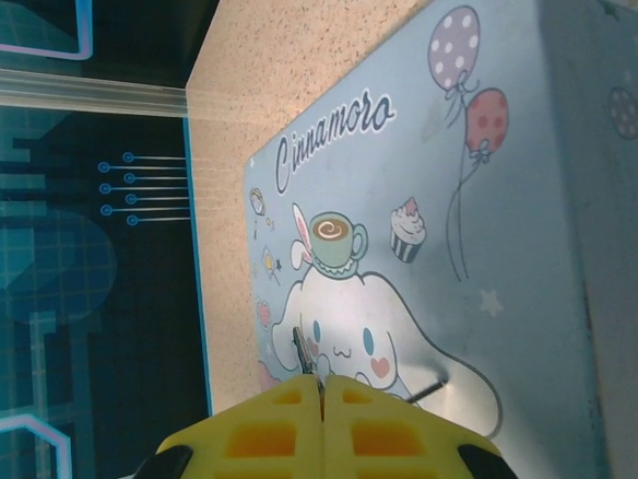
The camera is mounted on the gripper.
Of the key at [299, 353] and the spot at pixel [81, 243], the one farther from the camera is the spot at pixel [81, 243].
The depth gap between the spot at pixel [284, 335] and the farther spot at pixel [243, 228] is 29.6 centimeters.
Of the spot at pixel [541, 65] and the spot at pixel [456, 342], the one with the larger depth is the spot at pixel [456, 342].
The camera depth at the spot at pixel [304, 278] is 17.0 centimeters.
The distance between the camera and the spot at pixel [401, 407] comes out to 7.5 centimeters.
Measured in 3D, the distance from the key at [299, 353] to the spot at pixel [284, 335] is 1.5 centimeters.
A string stretched from the spot at pixel [541, 65] to the spot at pixel [81, 243] would measure 73.4 centimeters.
